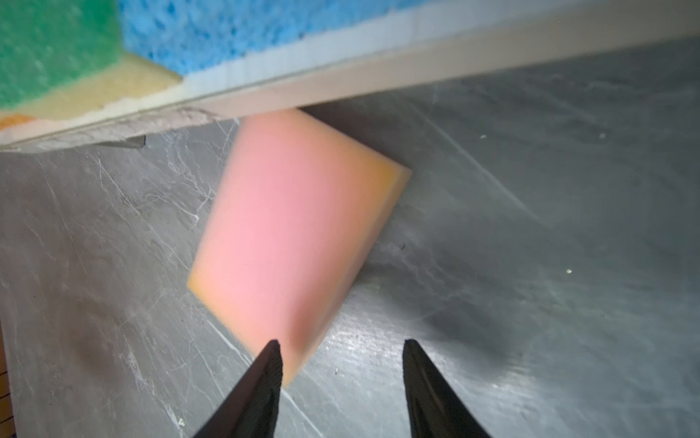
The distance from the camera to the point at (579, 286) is 8.7 centimetres.
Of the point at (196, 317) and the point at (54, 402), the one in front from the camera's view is the point at (196, 317).
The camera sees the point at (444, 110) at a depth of 10.0 centimetres.
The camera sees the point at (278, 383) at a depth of 8.9 centimetres.
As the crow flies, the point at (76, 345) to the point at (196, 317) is 20.0 centimetres.
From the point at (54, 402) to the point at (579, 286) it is 50.7 centimetres.
